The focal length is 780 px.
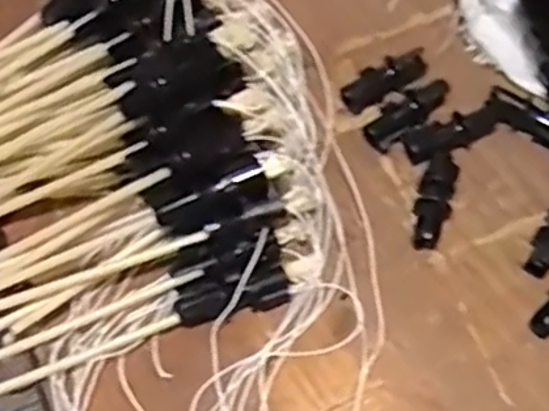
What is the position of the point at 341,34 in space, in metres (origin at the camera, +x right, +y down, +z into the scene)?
(0.050, -0.126, 0.575)

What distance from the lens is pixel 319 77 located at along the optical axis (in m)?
0.55

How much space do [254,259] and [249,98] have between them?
0.10 m

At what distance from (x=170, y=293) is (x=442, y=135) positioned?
20.2 cm

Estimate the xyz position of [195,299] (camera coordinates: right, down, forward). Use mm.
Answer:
(-46, 55, 468)

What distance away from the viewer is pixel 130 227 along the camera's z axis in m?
0.47

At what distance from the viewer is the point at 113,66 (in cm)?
49.8

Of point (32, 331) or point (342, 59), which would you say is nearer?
point (32, 331)

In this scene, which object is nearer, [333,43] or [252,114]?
[252,114]

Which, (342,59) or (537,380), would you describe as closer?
(537,380)

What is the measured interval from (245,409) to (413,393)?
9.6 centimetres

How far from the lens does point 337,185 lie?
0.51 meters

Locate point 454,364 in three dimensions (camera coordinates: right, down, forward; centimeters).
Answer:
(10.6, 9.5, 45.0)

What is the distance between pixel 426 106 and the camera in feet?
1.71

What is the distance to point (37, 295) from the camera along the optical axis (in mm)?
464

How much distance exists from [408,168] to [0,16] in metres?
0.32

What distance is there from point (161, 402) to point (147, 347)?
33 mm

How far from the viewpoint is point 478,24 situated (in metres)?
0.56

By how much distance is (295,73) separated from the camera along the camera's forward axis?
20.38 inches

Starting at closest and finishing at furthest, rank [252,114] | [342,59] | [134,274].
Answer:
1. [252,114]
2. [134,274]
3. [342,59]

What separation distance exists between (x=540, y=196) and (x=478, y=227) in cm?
5.5

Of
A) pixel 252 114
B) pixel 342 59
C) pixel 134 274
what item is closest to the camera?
pixel 252 114

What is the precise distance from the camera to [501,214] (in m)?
0.51
